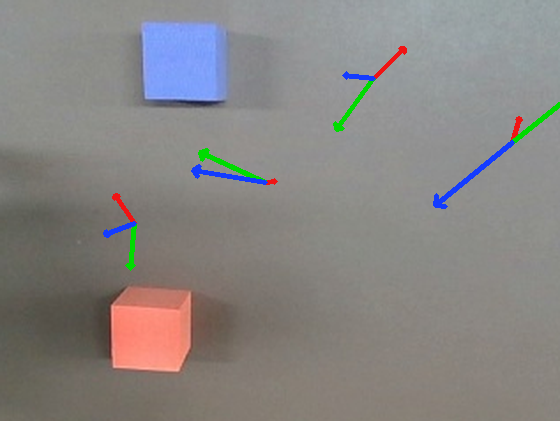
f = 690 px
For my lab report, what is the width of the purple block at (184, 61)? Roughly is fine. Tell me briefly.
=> The physical width of the purple block at (184, 61) comes out to 7 centimetres.
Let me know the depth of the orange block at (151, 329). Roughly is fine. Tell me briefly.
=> The distance from the camera to the orange block at (151, 329) is 61 centimetres.
